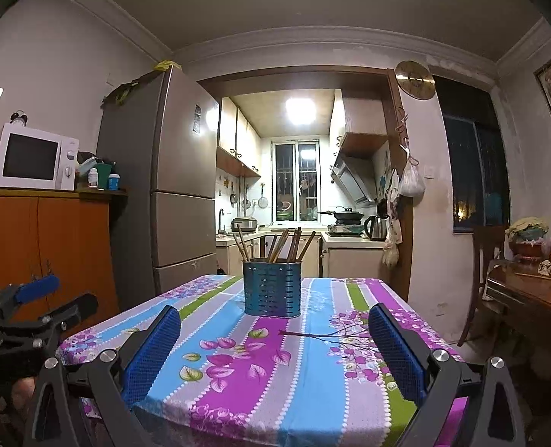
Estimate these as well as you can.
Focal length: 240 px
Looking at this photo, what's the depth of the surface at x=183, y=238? 1.14 meters
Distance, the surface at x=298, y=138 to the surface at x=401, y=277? 2.91 meters
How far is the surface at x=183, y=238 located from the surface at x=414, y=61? 2.09 meters
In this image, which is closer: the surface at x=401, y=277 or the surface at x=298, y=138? the surface at x=401, y=277
